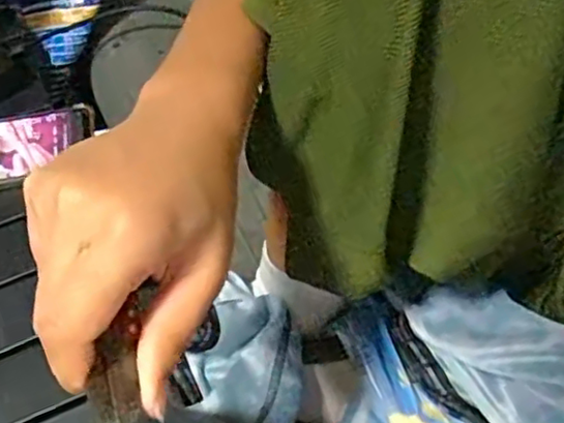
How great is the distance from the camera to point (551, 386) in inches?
15.37

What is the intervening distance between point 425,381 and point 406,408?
2.5cm

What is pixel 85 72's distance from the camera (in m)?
0.737

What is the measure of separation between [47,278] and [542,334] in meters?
0.299

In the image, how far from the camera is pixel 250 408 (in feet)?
1.448

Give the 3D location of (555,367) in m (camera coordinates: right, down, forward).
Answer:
(0.156, 0.091, 0.392)

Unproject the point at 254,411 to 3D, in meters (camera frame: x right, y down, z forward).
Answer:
(-0.020, 0.136, 0.440)

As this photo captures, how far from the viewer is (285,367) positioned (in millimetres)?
456

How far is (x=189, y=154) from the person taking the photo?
23.7cm

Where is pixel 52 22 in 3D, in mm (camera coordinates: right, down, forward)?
(-259, -212, 718)

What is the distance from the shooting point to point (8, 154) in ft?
1.840

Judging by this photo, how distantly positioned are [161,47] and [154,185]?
21.44 inches

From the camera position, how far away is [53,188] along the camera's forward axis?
22.6 centimetres

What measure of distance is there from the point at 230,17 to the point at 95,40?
463mm

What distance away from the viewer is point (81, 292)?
0.681 ft

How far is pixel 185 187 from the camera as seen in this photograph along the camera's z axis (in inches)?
8.95

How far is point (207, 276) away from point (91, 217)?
0.157 feet
